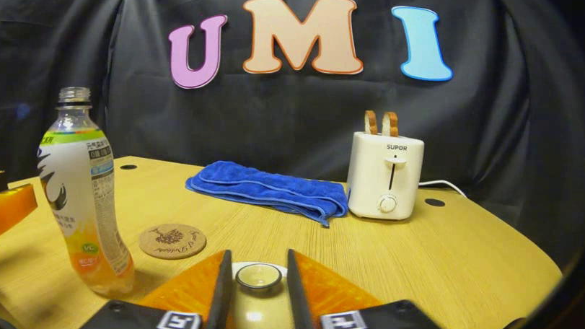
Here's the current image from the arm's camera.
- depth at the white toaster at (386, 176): 37.6cm
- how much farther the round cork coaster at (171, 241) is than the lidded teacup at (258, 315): 15.7cm
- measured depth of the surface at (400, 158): 36.6cm
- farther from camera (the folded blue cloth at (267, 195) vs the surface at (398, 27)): the surface at (398, 27)
